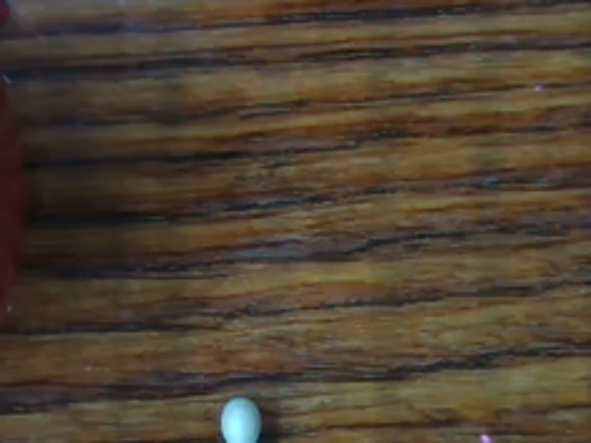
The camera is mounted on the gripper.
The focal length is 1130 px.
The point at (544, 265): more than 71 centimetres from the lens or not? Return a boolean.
False
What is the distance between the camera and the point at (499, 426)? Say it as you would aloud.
Forty-four centimetres.
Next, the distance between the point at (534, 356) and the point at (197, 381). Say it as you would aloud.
Thirteen centimetres.
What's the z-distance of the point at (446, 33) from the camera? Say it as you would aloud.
Forty-four centimetres.
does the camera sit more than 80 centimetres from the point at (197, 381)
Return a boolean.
False
